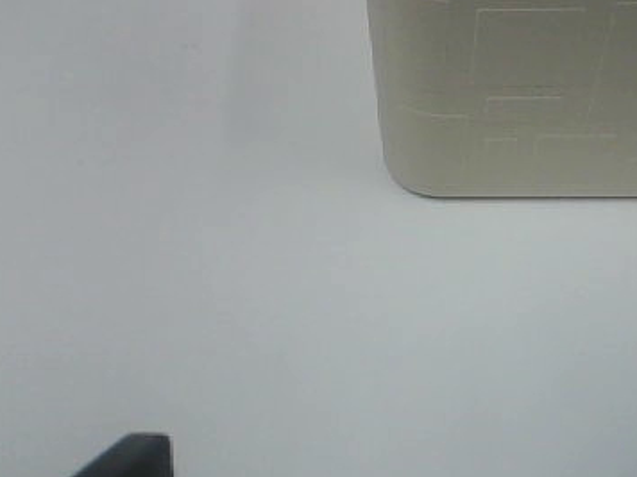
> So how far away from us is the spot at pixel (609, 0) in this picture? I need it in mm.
345
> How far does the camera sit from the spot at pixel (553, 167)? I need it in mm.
432
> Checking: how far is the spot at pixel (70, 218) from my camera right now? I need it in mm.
475
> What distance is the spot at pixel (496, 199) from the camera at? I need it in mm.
463
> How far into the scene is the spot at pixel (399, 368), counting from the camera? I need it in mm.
405
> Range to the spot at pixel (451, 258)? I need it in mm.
443
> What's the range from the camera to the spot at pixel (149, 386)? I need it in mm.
410
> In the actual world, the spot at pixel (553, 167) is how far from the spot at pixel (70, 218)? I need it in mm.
245
